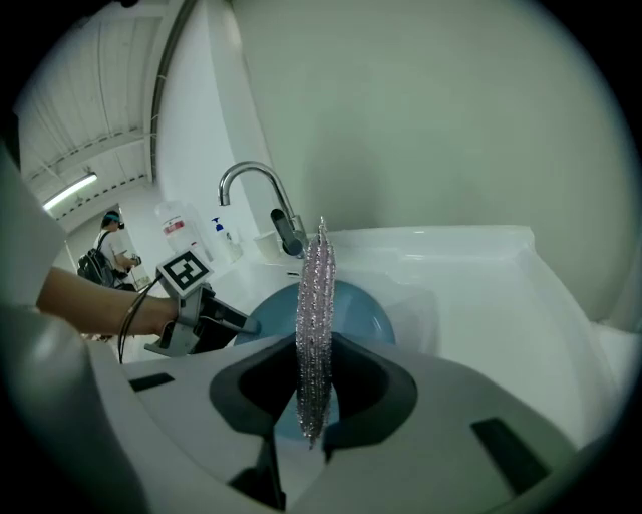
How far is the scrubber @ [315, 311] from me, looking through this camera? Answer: Estimated at 8.8 centimetres.
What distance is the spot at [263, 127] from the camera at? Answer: 50.8 centimetres or so.
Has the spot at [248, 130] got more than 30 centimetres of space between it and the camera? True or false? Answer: true
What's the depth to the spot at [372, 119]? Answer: About 31.5 centimetres.
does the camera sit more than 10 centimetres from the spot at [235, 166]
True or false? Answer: true
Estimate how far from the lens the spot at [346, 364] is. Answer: 7.5 centimetres from the camera.
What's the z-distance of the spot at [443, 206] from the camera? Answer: Maybe 31.8 centimetres.
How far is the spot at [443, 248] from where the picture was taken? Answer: It's roughly 24.4 centimetres from the lens.
